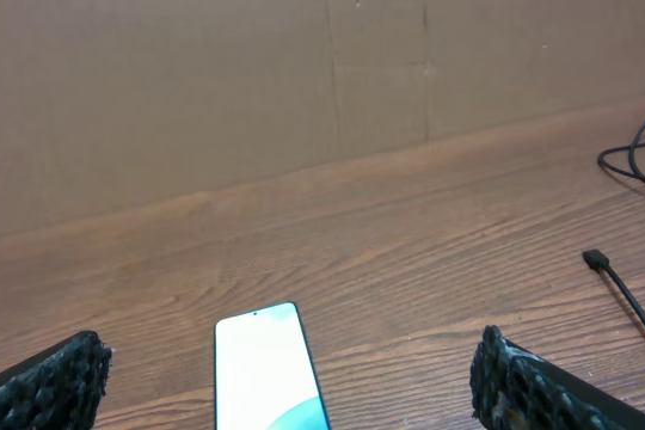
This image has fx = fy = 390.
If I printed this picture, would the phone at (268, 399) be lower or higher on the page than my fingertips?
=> lower
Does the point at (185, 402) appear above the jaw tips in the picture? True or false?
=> false
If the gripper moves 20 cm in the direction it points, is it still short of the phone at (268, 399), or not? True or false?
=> false
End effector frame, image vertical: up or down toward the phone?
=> down
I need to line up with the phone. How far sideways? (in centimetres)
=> left: 1.8 cm
